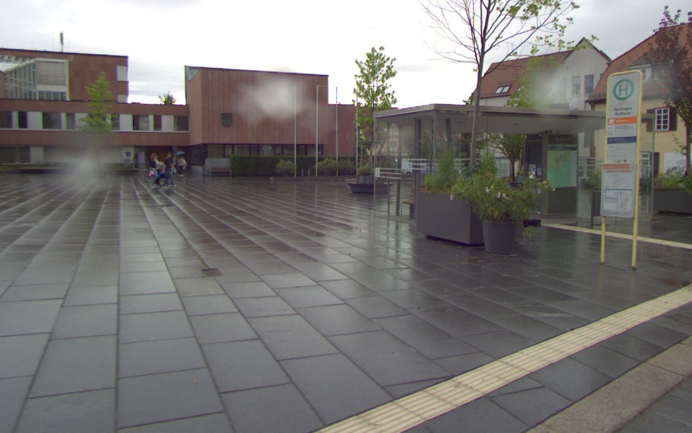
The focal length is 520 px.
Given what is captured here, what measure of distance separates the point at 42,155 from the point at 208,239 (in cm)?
4933

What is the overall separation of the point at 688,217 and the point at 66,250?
687 inches

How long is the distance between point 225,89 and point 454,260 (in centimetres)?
4262

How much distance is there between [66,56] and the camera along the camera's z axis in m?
58.8

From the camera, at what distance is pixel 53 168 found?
4160 centimetres

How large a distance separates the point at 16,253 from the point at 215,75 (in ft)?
137

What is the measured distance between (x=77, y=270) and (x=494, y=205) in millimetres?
6171

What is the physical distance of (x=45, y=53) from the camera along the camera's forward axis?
58.0 metres

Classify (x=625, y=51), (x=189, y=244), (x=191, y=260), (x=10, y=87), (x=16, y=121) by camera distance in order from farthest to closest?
(x=10, y=87)
(x=16, y=121)
(x=625, y=51)
(x=189, y=244)
(x=191, y=260)

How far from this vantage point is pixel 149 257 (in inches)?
301

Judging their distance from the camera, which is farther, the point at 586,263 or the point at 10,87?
the point at 10,87

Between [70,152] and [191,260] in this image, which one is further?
[70,152]

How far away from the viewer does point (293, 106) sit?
163 feet

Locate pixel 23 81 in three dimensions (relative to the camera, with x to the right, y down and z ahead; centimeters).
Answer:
(-3566, -1429, 5622)

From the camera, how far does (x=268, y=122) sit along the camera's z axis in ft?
160

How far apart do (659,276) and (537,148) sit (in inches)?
324

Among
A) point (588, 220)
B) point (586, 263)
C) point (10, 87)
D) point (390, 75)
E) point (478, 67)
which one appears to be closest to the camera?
point (586, 263)

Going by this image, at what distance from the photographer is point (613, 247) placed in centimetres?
954

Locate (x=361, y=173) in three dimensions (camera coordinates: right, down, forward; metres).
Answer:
(0.75, -2.01, 25.16)

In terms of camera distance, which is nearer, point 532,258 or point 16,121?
point 532,258

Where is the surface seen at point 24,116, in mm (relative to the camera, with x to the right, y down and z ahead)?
(-33770, -10048, 53615)

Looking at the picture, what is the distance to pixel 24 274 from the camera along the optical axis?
6320mm

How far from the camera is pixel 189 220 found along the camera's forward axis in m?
12.1
